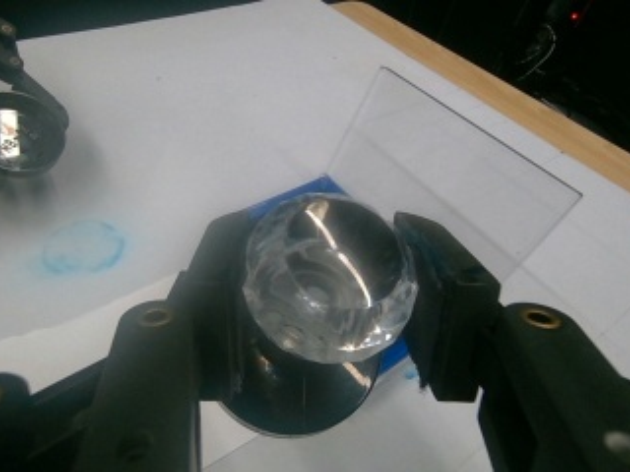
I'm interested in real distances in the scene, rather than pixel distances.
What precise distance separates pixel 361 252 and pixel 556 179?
16.9 cm

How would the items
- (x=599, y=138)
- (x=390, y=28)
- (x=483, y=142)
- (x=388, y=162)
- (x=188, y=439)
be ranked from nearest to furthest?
1. (x=188, y=439)
2. (x=483, y=142)
3. (x=388, y=162)
4. (x=599, y=138)
5. (x=390, y=28)

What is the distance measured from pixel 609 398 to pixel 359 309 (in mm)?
39

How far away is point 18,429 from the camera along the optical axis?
53 mm

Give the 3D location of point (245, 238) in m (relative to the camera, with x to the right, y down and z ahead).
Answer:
(-0.015, 0.001, 0.092)

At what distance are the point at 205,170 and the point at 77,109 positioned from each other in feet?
0.45

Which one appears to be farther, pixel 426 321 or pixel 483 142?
pixel 483 142

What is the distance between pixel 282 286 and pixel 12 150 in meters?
0.24

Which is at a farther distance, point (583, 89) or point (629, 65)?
point (583, 89)

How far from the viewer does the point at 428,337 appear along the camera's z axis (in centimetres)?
8.6

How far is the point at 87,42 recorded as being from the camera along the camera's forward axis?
1.396 ft

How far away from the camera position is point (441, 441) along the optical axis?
21.2cm

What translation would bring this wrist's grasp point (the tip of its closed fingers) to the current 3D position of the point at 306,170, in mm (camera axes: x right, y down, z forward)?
(-9, -60, 222)

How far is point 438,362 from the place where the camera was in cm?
8.4

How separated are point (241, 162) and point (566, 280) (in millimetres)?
244

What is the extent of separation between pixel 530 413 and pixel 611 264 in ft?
1.00

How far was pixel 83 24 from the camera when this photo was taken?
1.522 ft

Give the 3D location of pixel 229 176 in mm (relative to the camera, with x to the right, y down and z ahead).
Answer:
(-65, -45, 319)

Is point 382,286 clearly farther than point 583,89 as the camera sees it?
No

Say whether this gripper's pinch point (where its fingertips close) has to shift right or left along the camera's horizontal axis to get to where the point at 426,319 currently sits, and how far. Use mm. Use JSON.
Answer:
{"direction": "right", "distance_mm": 21}

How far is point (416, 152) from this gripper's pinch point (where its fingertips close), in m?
0.17

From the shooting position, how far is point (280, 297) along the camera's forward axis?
0.275ft

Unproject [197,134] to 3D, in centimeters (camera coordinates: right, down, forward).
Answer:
(-9.7, -8.4, 34.7)

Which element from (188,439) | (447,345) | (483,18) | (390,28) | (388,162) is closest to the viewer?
(188,439)

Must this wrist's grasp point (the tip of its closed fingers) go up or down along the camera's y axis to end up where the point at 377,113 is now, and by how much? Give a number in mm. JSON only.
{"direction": "up", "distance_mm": 87}

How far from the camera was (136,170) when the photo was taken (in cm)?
31.0

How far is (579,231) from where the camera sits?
0.33 m
